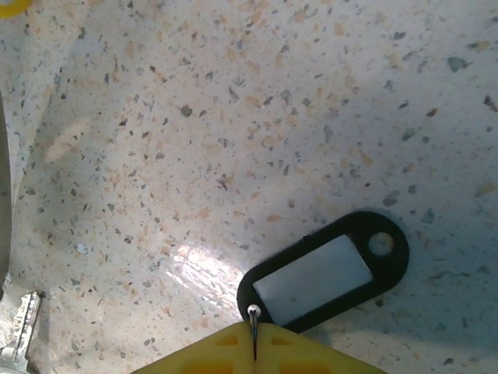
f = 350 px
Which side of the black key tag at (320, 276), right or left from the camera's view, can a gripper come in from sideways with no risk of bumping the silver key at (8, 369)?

right

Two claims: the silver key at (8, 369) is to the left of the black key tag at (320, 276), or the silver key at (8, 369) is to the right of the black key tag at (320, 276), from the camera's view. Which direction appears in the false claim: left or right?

right

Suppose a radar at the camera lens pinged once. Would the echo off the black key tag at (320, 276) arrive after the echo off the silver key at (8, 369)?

no

